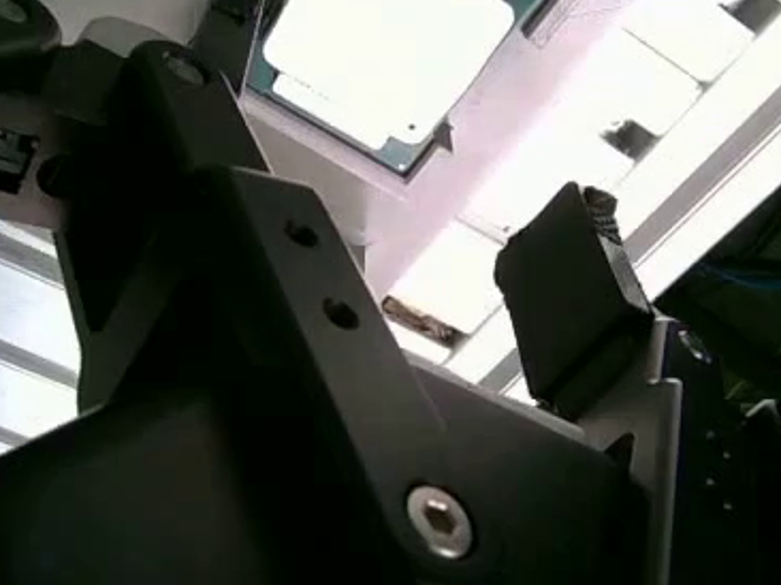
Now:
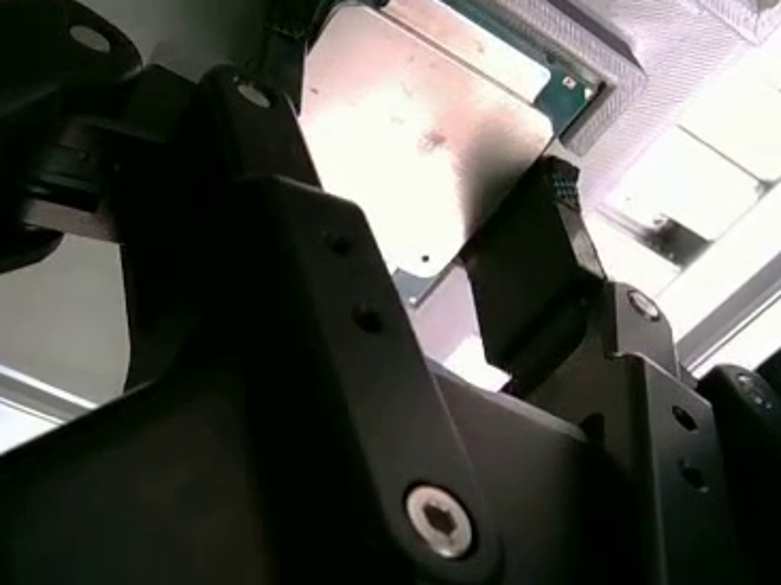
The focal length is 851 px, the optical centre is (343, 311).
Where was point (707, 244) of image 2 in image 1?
[656, 139]
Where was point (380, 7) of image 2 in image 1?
out of view
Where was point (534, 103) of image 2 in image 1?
out of view
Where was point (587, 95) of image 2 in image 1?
out of view
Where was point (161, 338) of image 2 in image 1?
on the gripper
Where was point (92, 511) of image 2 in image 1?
on the gripper
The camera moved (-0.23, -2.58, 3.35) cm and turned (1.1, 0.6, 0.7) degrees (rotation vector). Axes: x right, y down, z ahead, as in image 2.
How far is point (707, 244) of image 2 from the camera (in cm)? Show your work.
In image 1: (656, 139)
Lens distortion: small
Without the rotation = (656, 139) rotated by (-1.1, -0.6, -0.7) degrees = (643, 153)
Shift in y = 153 − 244 = -91 px
Pixels from centre = 153 − 311 = -158 px
Depth = (focal length × move down − pixels from centre × move ahead) ÷ shift = (851 × (-2.58) − (-158) × 3.35) ÷ (-91) = (-2195.58 − (-529.3)) ÷ (-91) = -1666.28 ÷ (-91) = 18.3 cm
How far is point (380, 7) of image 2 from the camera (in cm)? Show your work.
In image 1: out of view, so can't triangulate
Depth ≈ 13.0 cm
